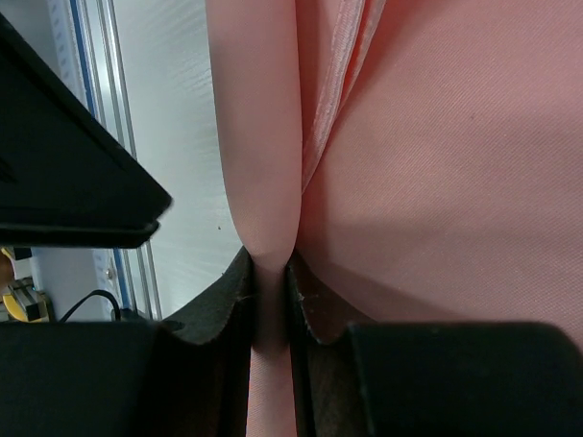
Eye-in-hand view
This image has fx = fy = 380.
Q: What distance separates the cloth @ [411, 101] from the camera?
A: 103 millimeters
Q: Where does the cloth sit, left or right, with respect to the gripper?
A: Right
